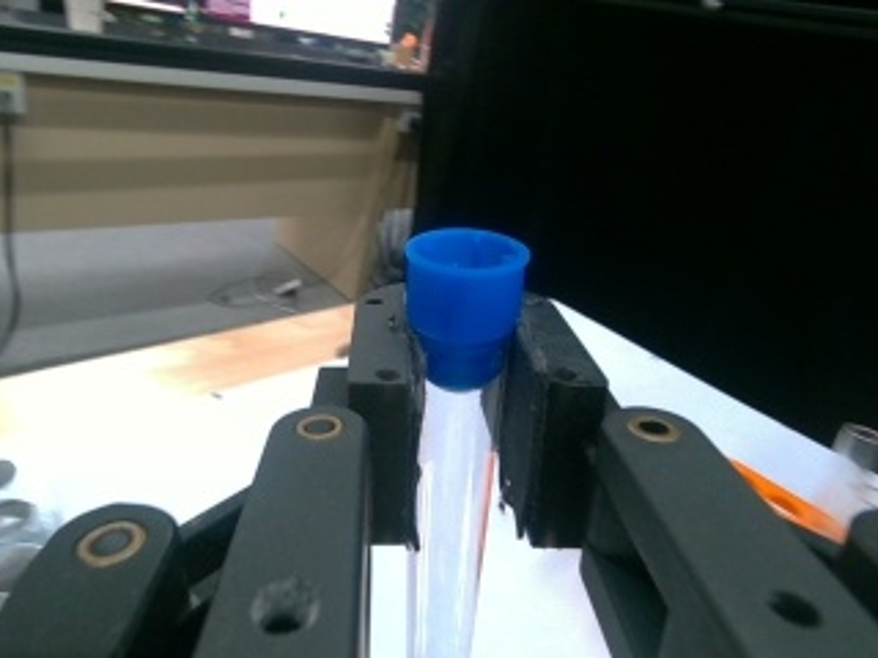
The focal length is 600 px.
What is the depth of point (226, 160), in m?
1.585
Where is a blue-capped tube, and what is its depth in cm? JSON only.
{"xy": [481, 250], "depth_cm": 9.7}
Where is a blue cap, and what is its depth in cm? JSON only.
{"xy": [476, 308], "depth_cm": 8.7}
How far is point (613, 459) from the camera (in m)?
0.070
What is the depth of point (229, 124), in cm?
153.9
